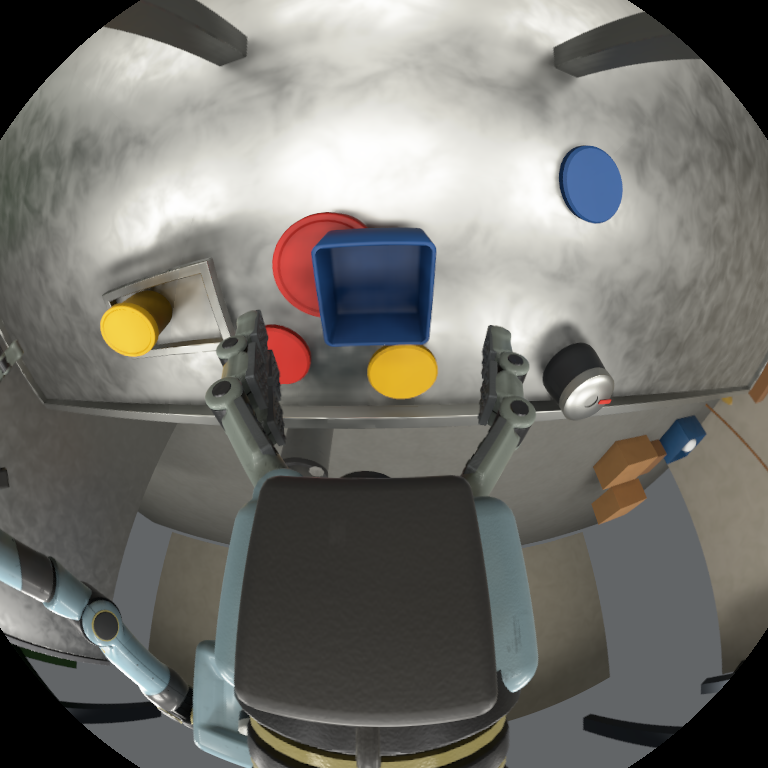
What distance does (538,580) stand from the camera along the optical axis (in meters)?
4.530

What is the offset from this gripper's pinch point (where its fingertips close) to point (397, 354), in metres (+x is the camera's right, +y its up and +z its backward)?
(0.020, 0.011, -0.178)

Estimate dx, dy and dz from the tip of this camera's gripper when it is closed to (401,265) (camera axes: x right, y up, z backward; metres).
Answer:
(0.017, 0.067, -0.053)

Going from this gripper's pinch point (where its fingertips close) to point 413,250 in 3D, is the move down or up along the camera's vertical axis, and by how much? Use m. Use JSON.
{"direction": "up", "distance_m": 0.076}

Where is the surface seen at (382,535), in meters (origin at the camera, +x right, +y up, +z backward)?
(0.000, -0.019, -0.030)

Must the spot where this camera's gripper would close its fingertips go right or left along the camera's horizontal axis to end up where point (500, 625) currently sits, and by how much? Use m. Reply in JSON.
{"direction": "right", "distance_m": 0.025}

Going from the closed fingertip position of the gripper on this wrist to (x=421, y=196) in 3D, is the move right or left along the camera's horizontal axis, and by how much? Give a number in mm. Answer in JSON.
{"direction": "right", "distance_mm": 38}

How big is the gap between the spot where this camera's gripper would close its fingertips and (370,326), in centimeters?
6.9

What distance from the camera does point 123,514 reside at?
881 millimetres

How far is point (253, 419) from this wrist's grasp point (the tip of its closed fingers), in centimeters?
8.4

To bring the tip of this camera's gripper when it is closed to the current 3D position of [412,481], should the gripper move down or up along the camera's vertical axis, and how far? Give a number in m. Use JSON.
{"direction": "down", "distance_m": 0.038}

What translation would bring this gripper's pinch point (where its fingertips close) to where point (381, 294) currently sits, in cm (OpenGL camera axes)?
(0.2, 4.8, -7.0)

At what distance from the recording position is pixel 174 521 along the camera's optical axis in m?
4.241

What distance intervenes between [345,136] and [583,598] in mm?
8139

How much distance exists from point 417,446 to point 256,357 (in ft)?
6.345

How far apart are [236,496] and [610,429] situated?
407.0 centimetres

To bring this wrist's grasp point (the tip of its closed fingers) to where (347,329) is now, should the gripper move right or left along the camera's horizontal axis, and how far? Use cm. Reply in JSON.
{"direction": "left", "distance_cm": 2.4}

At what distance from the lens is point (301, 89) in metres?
0.131

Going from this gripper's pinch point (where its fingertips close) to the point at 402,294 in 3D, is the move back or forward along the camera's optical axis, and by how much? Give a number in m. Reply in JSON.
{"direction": "forward", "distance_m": 0.070}

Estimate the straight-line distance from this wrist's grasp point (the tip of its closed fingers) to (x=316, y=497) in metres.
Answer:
0.117
